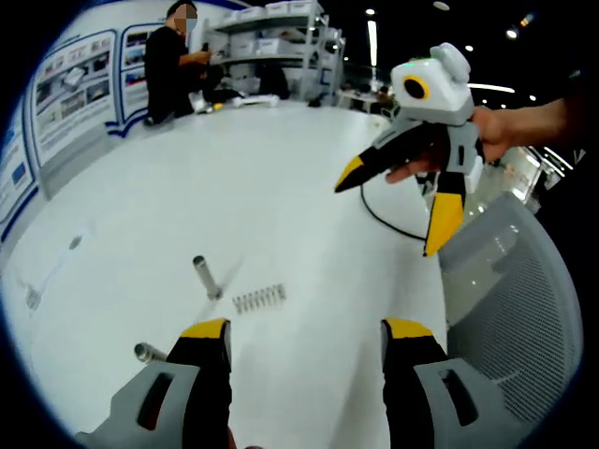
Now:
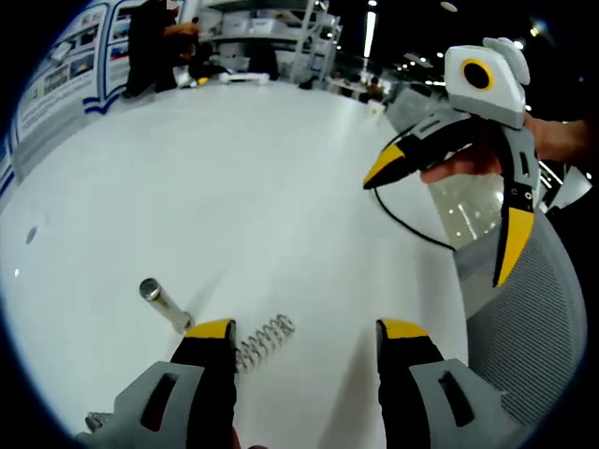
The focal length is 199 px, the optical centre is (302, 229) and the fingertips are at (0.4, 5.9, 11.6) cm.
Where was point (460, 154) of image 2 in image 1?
[419, 156]
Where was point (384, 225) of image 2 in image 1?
[370, 227]
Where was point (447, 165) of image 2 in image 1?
[406, 166]
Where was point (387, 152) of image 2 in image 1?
[352, 163]
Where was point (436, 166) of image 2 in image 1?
[397, 169]
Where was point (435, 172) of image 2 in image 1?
[397, 174]
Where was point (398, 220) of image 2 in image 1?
[382, 221]
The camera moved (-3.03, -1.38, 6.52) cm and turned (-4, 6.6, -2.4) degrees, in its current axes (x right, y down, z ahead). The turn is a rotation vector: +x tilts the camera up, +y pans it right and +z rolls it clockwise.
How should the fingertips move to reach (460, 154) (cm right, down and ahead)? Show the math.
Match in image 1: (419, 156)
Lens distortion: too large to triangulate
Estimated depth: about 13.2 cm
Right of the camera: about 14.7 cm
Down from the camera: about -6.9 cm
Offset = (right, down, depth) - fingertips = (14.7, -6.9, 13.2) - (0.4, 5.9, 11.6) = (14.3, -12.8, 1.6) cm
Between the fingers? no
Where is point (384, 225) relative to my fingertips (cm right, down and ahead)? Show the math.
Match in image 1: (370, 227)
Lens distortion: small
Without the rotation = (370, 227) rotated by (4, -6.6, 2.4) degrees = (346, 216)
Shift in x = 346 - 384 = -38 px
Pixels from centre = 346 - 302 = 44 px
Depth = (focal length * move right - pixels from centre * move ahead) / shift = (199 * (-3.03) - 44 * 6.52) / (-38) = (-602.97 - 286.88) / (-38) = -889.85 / (-38) = 23.4 cm
Right of the camera: about 10.2 cm
Down from the camera: about -0.4 cm
Offset = (right, down, depth) - fingertips = (10.2, -0.4, 23.4) - (0.4, 5.9, 11.6) = (9.8, -6.3, 11.8) cm
Between the fingers? no
